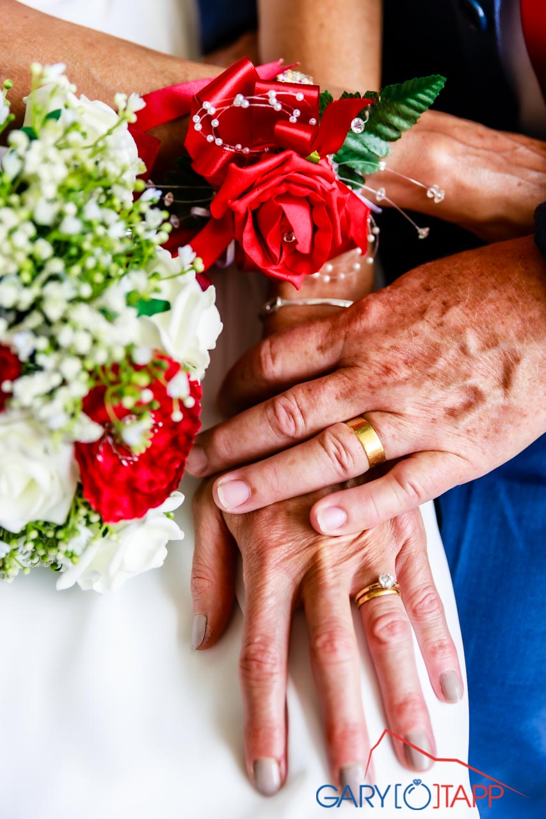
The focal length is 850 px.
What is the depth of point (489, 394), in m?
0.42
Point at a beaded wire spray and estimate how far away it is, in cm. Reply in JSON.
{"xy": [294, 118], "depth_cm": 37.9}
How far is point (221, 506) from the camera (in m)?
0.41
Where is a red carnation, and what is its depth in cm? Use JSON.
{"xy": [142, 471], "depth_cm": 32.2}
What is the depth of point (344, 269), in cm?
49.8
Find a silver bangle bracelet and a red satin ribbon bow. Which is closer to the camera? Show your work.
Silver bangle bracelet: pixel (299, 303), depth: about 48.2 cm
Red satin ribbon bow: pixel (263, 121), depth: about 38.9 cm
Comparison: 38.9 < 48.2
Answer: red satin ribbon bow
